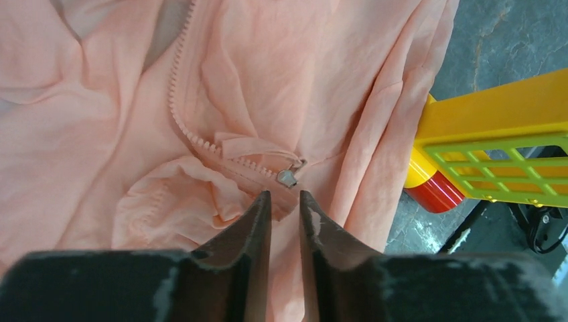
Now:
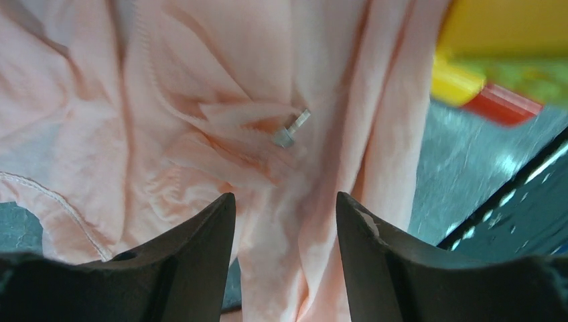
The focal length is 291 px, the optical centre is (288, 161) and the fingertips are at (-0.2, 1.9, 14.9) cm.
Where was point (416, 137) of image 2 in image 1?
[394, 204]
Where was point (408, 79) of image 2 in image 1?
[393, 155]
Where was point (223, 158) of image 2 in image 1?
[225, 186]
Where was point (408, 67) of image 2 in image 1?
[394, 146]
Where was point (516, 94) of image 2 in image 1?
[450, 185]
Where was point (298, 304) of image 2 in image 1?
out of view
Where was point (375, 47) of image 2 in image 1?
[370, 127]
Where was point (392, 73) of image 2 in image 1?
[379, 148]
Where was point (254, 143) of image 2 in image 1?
[257, 178]
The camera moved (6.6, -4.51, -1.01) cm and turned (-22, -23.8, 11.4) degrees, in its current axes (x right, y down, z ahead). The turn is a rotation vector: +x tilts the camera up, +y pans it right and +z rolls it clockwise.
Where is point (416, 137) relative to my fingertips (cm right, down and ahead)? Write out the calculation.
Match in image 1: (394, 204)
Lens distortion: small
With the camera's turn undone = (394, 204) rotated by (22, 23.8, -11.4) degrees = (572, 40)
Shift in x = 572 − 416 = 156 px
Pixels from centre = 572 − 288 = 284 px
Depth = (focal length × move right − pixels from centre × move ahead) / shift = (291 × 6.6 − 284 × (-1.01)) / 156 = (1920.6 − (-286.84)) / 156 = 2207.44 / 156 = 14.2 cm
Right of the camera = (x − centre x) × depth / focal length = (416 − 288) × 14.2 / 291 = 6.2 cm
Down from the camera = (y − centre y) × depth / focal length = (137 − 161) × 14.2 / 291 = -1.2 cm
Offset = (right, down, depth) − fingertips = (6.2, -1.2, 14.2) − (-0.2, 1.9, 14.9) = (6.4, -3.1, -0.7) cm
If I closed now, would that point be between the fingertips? no
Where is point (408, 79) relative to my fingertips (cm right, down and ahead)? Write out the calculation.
Match in image 1: (393, 155)
Lens distortion: small
With the camera's turn undone = (393, 155) rotated by (22, 23.8, -11.4) degrees = (574, -35)
Shift in x = 574 − 408 = 166 px
Pixels from centre = 574 − 288 = 286 px
Depth = (focal length × move right − pixels from centre × move ahead) / shift = (291 × 6.6 − 286 × (-1.01)) / 166 = (1920.6 − (-288.86)) / 166 = 2209.46 / 166 = 13.3 cm
Right of the camera = (x − centre x) × depth / focal length = (408 − 288) × 13.3 / 291 = 5.5 cm
Down from the camera = (y − centre y) × depth / focal length = (79 − 161) × 13.3 / 291 = -3.7 cm
Offset = (right, down, depth) − fingertips = (5.5, -3.7, 13.3) − (-0.2, 1.9, 14.9) = (5.7, -5.6, -1.6) cm
If I closed now, would that point be between the fingertips? no
